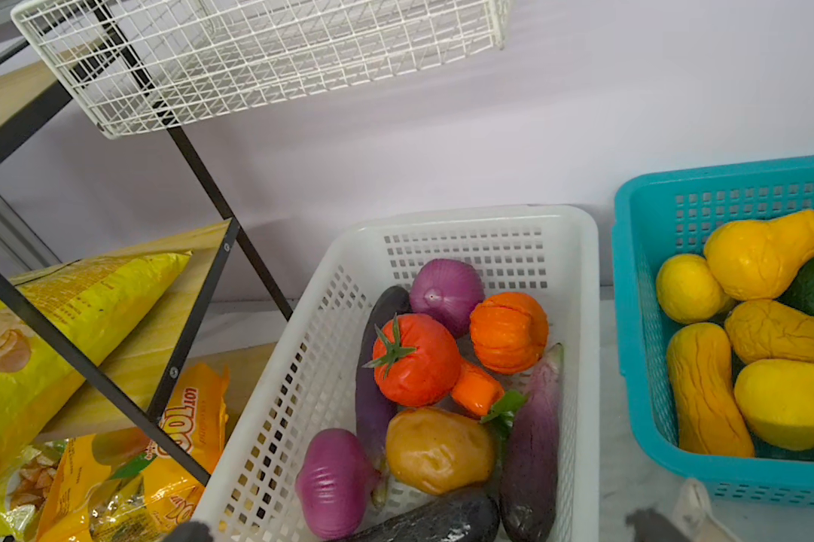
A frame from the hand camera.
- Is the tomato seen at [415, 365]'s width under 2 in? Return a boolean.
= False
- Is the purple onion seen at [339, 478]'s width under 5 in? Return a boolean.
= True
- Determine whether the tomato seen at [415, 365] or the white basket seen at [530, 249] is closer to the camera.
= tomato
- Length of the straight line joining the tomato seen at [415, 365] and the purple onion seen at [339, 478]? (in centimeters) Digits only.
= 9.7
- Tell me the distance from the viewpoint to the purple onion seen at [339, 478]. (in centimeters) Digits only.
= 37.8
